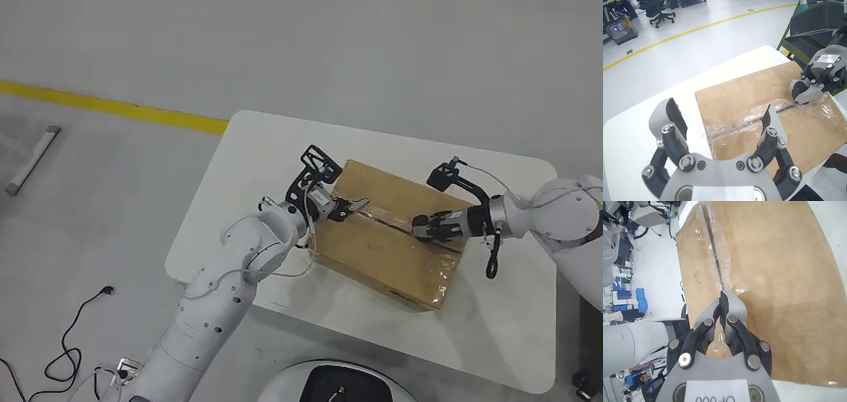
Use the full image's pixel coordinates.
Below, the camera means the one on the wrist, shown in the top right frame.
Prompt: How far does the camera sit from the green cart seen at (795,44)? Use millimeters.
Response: 734

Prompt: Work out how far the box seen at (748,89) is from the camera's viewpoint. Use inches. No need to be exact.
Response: 9

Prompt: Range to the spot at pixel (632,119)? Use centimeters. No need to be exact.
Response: 38

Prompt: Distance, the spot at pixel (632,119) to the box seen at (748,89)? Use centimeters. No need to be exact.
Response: 50

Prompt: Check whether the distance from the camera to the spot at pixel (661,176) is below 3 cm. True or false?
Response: false

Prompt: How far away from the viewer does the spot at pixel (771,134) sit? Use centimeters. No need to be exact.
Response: 8

